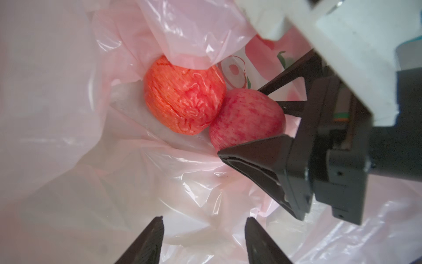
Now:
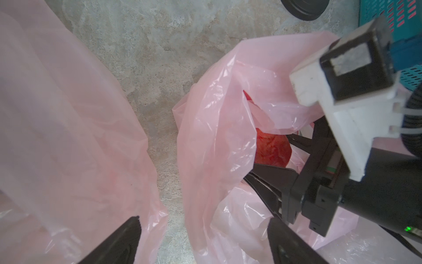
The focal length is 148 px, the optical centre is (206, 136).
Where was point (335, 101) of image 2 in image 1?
moved
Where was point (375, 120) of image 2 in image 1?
moved
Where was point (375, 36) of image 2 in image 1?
moved
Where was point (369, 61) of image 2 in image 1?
moved
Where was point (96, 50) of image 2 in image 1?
out of view
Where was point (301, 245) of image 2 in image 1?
on the gripper
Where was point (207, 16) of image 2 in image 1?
out of view
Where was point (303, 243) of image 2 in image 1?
on the gripper
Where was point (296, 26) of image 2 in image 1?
out of view
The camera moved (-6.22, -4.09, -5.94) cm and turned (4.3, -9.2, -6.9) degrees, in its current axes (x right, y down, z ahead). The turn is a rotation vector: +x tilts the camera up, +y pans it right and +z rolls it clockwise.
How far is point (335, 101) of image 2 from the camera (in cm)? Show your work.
Match in image 1: it moved, so can't triangulate
Estimated depth ≈ 8.4 cm
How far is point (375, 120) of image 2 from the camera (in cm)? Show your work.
Match in image 1: it moved, so can't triangulate
Estimated depth ≈ 8.8 cm
